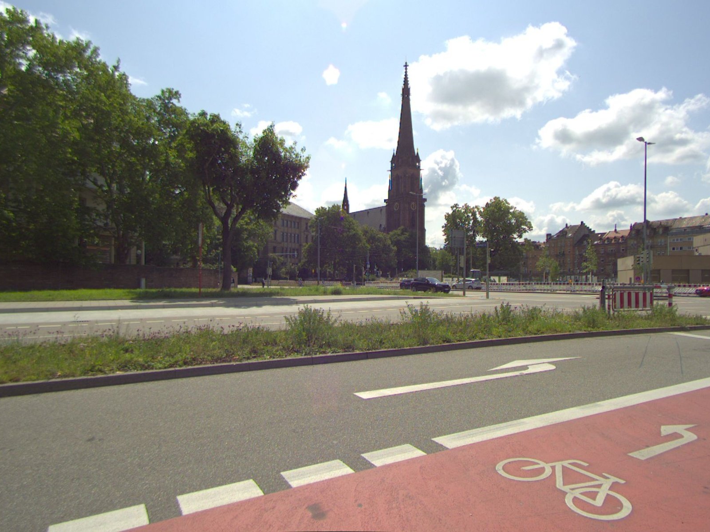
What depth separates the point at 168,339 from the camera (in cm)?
678

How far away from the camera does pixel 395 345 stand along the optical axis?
7.60m

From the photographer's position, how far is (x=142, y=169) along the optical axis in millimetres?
41491

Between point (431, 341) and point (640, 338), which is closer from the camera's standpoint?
point (431, 341)

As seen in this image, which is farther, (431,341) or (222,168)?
(222,168)

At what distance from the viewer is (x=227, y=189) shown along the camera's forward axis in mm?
27269

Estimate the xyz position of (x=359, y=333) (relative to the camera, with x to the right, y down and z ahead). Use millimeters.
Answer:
(74, 1235, 8284)

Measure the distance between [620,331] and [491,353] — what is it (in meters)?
5.13

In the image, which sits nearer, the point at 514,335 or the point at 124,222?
the point at 514,335

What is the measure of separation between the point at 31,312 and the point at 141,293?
5.85m

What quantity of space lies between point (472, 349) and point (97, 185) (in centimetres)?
4390

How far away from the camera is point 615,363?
7152 mm

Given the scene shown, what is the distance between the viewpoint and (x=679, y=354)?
8123 millimetres

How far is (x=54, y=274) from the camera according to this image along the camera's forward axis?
110 ft

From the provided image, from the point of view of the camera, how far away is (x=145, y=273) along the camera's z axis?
1627 inches

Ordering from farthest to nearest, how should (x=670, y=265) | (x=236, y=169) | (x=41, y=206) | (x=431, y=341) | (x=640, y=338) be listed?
(x=670, y=265), (x=41, y=206), (x=236, y=169), (x=640, y=338), (x=431, y=341)

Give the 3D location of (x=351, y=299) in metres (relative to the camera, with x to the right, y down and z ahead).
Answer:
(-0.18, 1.58, 21.59)

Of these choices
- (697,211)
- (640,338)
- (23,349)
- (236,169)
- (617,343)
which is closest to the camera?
(23,349)

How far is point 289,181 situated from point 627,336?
65.1 feet

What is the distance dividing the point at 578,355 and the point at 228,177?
21.2 meters

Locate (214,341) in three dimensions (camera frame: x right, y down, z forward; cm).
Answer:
(-231, 120, 711)

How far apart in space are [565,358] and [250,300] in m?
15.0

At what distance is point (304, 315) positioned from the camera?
7.88m
